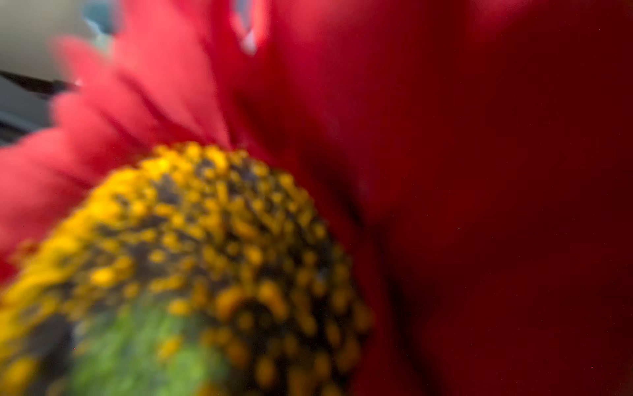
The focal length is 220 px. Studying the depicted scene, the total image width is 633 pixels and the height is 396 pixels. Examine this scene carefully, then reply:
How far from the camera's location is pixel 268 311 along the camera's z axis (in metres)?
0.06

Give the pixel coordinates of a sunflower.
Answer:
[205, 257]

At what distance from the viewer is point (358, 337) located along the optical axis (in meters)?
0.07

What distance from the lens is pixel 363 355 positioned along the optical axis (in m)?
0.07

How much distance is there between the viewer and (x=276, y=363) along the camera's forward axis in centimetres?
5.3

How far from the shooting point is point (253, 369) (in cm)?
5.0

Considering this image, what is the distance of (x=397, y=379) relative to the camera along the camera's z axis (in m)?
0.06
